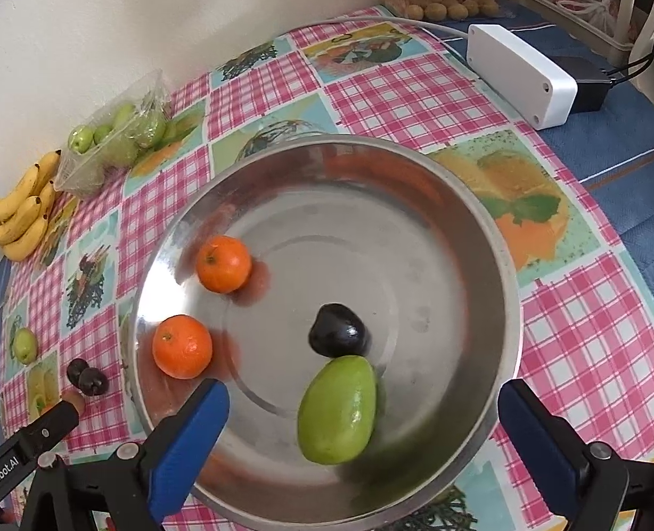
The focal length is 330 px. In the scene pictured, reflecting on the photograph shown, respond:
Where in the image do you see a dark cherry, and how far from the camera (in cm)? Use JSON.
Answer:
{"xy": [337, 331], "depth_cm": 16.2}

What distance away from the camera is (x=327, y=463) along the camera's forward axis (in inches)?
5.14

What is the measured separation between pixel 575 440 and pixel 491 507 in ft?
0.33

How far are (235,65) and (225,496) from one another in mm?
467

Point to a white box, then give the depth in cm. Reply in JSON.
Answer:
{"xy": [523, 75], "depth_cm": 18.7}

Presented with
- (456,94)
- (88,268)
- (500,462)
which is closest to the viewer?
(500,462)

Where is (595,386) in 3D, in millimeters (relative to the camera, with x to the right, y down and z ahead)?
(144, 64, 123)

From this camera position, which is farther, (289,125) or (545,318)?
(289,125)

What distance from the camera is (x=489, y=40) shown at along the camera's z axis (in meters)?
0.20

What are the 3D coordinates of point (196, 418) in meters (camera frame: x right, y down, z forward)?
(-0.040, 0.044, 0.084)

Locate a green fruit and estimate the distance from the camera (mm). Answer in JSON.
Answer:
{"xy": [339, 409], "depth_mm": 135}

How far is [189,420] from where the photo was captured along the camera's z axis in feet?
0.27

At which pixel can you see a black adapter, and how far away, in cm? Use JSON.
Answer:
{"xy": [584, 81], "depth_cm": 16.9}

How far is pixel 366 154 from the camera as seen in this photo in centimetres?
19.9

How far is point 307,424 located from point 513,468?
109mm

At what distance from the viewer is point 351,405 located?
135 mm

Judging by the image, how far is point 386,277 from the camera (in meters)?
0.19

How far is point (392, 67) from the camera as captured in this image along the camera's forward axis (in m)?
0.27

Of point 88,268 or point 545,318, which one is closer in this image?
point 545,318

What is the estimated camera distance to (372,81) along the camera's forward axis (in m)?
0.27

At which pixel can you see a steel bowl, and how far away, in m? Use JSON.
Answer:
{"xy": [469, 222], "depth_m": 0.158}

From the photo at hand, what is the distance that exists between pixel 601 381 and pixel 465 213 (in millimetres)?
123
